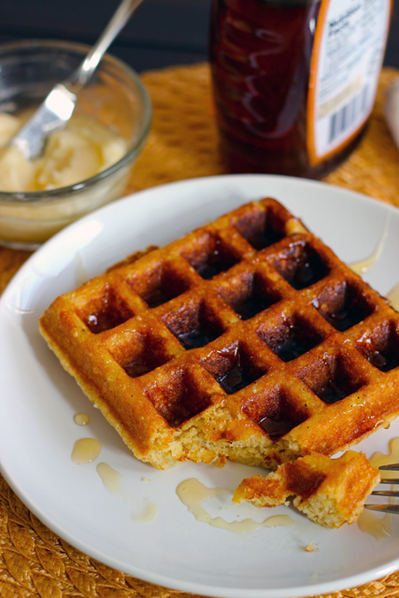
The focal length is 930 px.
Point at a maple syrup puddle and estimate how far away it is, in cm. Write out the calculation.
Pixel: (203, 493)
Edges: (176, 491), (293, 524)
Size in the image = √((293 - 176)² + (524 - 491)²) = 122 px
Physical size ≈ 4.3 cm
Depth = focal length × physical size / size in the image = 930 × 4.3 / 122 = 32.8 cm
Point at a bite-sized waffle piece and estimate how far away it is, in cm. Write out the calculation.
Pixel: (317, 488)
Edges: (235, 493), (378, 482)
Size in the image = √((378 - 235)² + (493 - 482)²) = 143 px
Physical size ≈ 4.8 cm
Depth = focal length × physical size / size in the image = 930 × 4.8 / 143 = 31.2 cm
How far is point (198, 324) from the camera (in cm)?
36.3
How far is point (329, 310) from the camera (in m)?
0.366
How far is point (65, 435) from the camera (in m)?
0.340
